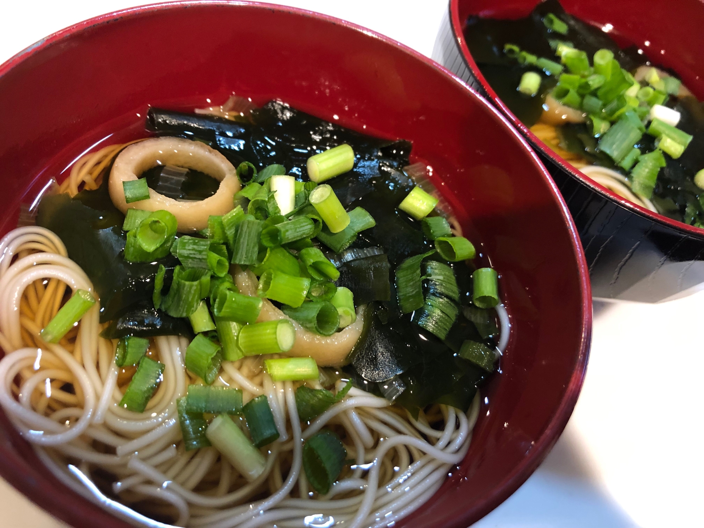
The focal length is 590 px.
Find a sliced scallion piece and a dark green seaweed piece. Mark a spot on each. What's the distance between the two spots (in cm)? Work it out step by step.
Sliced scallion piece: at (236, 447), depth ~ 12.0 cm
Dark green seaweed piece: at (100, 248), depth ~ 13.1 cm
Offset in the image plane ~ 5.2 cm
Depth offset = 13.1 - 12.0 = 1.1 cm
Distance = sqrt(offset in the image plane**2 + depth offset**2) = sqrt(5.2**2 + 1.1**2) = 5.3 cm
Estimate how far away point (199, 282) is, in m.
0.122
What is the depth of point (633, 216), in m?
0.142
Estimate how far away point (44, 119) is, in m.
0.142
